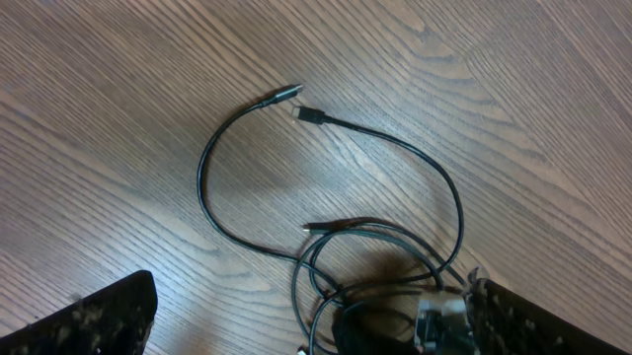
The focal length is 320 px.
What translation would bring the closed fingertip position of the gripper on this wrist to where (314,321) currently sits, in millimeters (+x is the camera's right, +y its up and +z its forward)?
(-2, -116, 236)

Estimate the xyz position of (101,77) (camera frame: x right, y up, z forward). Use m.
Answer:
(-0.183, 0.085, 0.269)

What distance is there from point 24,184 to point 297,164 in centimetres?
24.1

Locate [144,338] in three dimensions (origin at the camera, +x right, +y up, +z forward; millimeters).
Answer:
(-49, -46, 91)

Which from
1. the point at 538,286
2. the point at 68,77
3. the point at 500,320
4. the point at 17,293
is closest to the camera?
the point at 500,320

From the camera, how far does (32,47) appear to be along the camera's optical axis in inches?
10.22

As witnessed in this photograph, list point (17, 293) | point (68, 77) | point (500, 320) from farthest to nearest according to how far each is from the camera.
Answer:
point (17, 293)
point (68, 77)
point (500, 320)

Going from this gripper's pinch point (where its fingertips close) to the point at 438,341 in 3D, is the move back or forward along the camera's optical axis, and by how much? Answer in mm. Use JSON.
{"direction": "forward", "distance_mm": 144}

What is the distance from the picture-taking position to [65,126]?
273 mm

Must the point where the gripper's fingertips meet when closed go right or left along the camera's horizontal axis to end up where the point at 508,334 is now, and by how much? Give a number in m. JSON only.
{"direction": "right", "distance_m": 0.048}

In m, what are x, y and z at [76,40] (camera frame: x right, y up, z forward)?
(-0.198, 0.113, 0.262)

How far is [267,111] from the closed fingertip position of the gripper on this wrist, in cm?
22.0

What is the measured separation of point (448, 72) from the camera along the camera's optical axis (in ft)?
0.983

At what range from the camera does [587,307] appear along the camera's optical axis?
370mm

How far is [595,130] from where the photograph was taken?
0.328 meters

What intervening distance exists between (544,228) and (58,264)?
1.603 feet

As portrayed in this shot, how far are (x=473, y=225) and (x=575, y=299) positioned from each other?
0.543 feet

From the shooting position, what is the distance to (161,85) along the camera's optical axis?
0.276 m

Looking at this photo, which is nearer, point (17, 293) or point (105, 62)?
point (105, 62)

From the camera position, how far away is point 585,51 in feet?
1.017

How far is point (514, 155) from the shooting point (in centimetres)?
32.3

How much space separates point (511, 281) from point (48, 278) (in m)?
0.468

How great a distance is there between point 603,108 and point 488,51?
14.2 centimetres

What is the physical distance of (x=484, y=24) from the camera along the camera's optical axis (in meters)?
0.294

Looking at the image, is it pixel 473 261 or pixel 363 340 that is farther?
pixel 473 261

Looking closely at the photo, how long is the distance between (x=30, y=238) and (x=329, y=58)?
0.315 m

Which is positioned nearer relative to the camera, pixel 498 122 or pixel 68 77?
pixel 68 77
